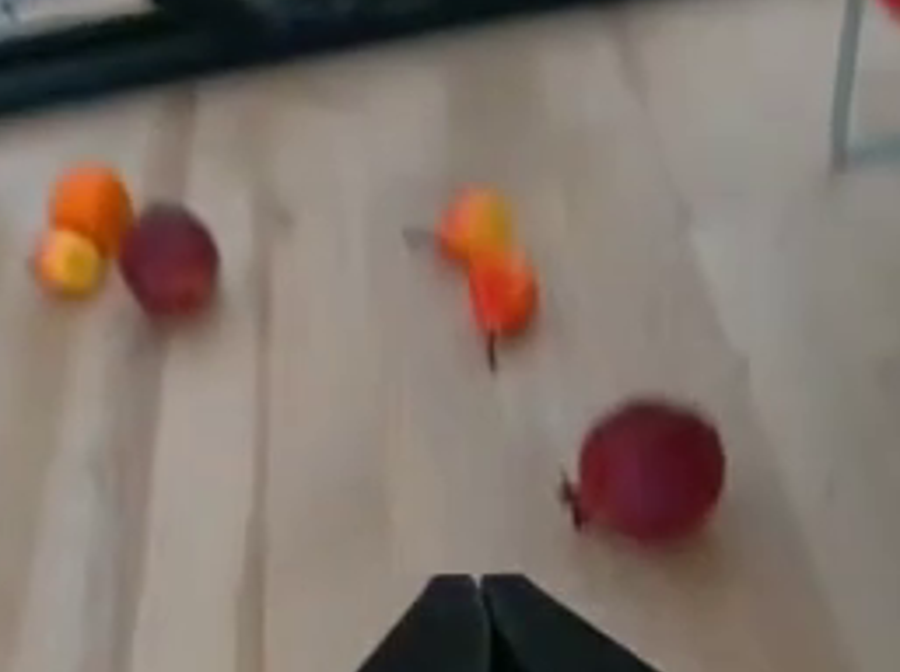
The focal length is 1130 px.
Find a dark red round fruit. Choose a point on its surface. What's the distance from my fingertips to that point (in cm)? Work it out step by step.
Where the fingertips would meet: pixel (470, 617), depth ~ 10.9 cm
Dark red round fruit: pixel (642, 491), depth ~ 37.4 cm
Ahead = object depth - fingertip depth = 37.4 - 10.9 = 26.5 cm
Right of the fingertips ~ 8.3 cm
Down from the fingertips ~ 0.4 cm
Distance = sqrt(ahead**2 + right**2 + down**2) = sqrt(26.5**2 + 8.3**2 + 0.4**2) = 27.8 cm
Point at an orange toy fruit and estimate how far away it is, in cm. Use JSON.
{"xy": [89, 208], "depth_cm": 55.8}
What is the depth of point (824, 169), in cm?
51.5
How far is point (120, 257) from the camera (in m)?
0.519
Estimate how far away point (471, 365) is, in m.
0.473
